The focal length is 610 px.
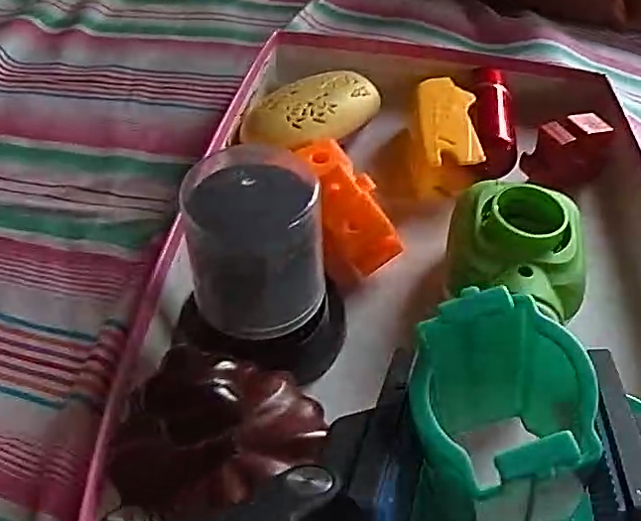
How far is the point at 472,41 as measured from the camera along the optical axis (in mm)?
391

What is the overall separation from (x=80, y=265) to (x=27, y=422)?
0.240ft

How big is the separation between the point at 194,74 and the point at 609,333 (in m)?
0.263

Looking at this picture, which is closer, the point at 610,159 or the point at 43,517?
the point at 43,517

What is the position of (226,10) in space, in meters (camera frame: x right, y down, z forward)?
(-0.073, -0.169, 0.398)

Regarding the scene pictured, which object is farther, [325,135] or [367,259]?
[325,135]

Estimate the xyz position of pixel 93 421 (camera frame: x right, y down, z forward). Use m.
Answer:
(-0.076, 0.051, 0.184)

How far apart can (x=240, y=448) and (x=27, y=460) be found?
0.302 ft

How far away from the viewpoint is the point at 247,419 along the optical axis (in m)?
0.156

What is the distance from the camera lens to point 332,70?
31.7 centimetres

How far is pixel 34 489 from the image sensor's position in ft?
0.584

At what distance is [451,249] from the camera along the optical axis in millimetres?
211

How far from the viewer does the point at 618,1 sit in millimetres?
388

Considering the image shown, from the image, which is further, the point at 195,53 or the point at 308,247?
the point at 195,53

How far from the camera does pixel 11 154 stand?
0.296m

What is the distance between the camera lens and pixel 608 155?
0.906ft

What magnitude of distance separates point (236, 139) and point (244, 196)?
10.4 cm

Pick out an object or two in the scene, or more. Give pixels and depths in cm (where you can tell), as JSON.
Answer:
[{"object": "yellow wedge", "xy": [441, 132], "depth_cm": 26.0}, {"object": "orange block", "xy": [349, 212], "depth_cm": 22.8}, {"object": "red cylinder", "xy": [494, 116], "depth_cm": 27.2}, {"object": "teal cup", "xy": [502, 411]}, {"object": "grey canister", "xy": [250, 245], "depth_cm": 16.7}, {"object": "dark fluted mould", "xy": [212, 430], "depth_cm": 12.6}]
